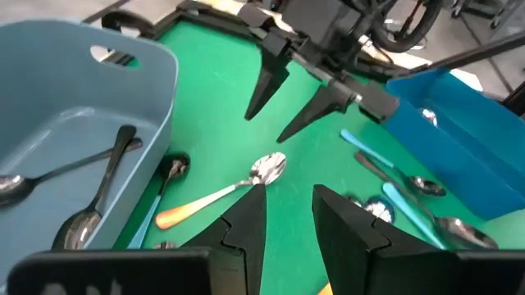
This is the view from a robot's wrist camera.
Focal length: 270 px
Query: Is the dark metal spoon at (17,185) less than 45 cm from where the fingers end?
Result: Yes
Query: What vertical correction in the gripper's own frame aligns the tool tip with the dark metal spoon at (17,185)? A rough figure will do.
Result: 7 cm down
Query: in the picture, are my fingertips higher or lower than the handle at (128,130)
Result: Lower
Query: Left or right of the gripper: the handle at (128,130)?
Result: Left
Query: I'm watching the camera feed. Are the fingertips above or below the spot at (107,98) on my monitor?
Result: Below
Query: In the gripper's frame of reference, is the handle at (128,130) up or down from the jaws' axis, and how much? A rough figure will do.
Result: 4 cm down
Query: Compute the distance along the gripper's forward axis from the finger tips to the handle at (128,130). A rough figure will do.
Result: ~23 cm
